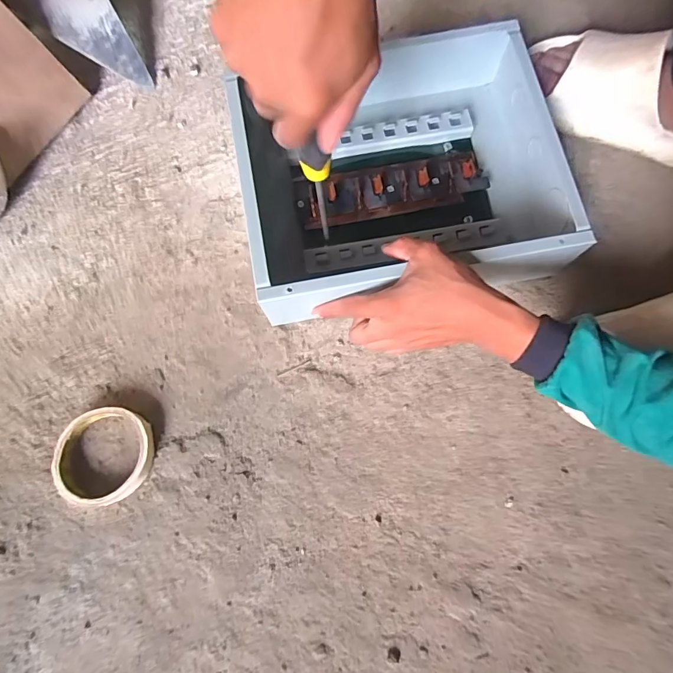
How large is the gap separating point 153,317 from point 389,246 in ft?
0.839

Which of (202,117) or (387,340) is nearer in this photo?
(387,340)

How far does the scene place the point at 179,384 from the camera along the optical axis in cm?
43.6

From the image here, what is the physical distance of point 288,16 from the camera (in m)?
0.207

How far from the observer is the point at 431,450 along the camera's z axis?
1.360 ft

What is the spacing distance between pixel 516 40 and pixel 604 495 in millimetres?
452

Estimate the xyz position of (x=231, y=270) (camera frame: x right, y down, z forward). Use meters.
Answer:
(-0.113, -0.071, 0.463)

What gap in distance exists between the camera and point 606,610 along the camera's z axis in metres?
0.379

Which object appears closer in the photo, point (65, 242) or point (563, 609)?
point (563, 609)

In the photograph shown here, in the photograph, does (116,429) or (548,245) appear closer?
(548,245)

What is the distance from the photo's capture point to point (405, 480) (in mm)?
408

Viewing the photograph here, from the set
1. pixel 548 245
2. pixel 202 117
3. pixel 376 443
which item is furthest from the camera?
pixel 202 117

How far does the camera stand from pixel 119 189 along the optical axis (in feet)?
1.586

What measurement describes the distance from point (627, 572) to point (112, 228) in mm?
615

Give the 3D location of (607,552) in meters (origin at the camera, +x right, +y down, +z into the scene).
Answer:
(0.248, 0.198, 0.393)

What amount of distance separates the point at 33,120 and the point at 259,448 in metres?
0.437

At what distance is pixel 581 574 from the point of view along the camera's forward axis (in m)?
0.388

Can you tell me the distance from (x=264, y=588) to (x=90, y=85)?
574 millimetres

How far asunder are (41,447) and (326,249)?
1.113ft

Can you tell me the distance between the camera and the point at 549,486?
407mm

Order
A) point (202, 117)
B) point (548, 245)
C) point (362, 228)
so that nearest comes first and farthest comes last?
point (548, 245)
point (362, 228)
point (202, 117)

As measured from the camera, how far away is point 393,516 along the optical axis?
40.0cm

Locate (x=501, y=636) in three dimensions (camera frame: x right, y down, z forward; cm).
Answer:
(14.4, 26.3, 37.6)
